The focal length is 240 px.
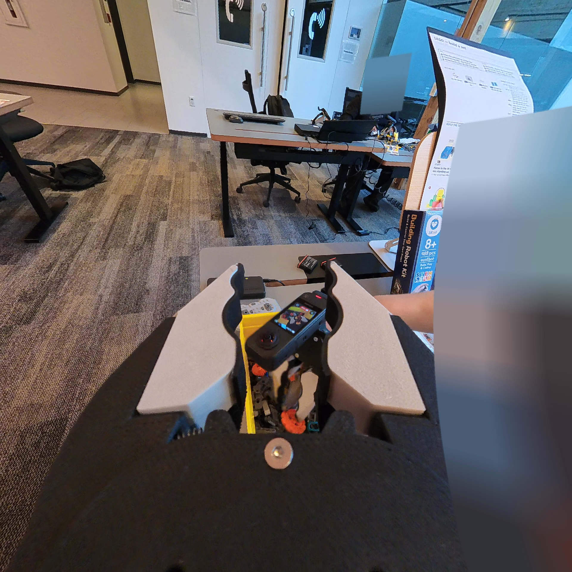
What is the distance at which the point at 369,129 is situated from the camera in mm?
1599

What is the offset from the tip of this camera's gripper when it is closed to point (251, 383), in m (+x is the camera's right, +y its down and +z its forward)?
(-0.057, 0.180, 0.253)

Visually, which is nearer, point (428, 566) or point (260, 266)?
point (428, 566)

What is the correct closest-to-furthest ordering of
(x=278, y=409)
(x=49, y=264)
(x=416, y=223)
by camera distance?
(x=278, y=409)
(x=416, y=223)
(x=49, y=264)

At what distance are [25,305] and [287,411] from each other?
5.441 ft

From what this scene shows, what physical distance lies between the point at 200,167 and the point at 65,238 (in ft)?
5.899

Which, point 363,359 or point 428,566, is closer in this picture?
point 428,566

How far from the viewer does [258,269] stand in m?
0.637

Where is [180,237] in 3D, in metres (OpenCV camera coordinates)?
(-0.829, -0.378, 1.885)

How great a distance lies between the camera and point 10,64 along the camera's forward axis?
14.312 ft

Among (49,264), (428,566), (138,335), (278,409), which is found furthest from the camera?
(49,264)

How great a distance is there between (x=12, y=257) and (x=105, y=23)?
5.796 meters

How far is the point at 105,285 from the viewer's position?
143.9 centimetres

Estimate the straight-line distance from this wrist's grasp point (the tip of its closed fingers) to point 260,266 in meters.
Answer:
0.500

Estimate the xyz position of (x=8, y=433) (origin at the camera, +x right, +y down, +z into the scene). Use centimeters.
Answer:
(-101.4, 54.1, 87.7)

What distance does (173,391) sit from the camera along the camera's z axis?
67 millimetres

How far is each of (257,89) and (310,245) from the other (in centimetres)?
416.0

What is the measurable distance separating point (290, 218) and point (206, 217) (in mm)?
786

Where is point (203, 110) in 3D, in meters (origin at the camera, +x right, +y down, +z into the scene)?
(-1.277, -2.698, 3.693)

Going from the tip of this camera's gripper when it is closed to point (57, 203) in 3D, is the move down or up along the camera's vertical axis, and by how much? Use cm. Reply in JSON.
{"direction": "up", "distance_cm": 66.0}

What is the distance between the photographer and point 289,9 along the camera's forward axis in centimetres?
314.1

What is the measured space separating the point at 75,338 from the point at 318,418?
1.349 metres

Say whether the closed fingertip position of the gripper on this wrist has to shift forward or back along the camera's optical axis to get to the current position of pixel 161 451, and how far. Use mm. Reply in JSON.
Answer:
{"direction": "back", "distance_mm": 102}

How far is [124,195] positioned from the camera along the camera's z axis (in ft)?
7.325

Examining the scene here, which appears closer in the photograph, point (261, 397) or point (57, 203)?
point (261, 397)

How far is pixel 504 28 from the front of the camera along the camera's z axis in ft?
11.691

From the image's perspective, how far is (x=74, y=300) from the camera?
52.38 inches
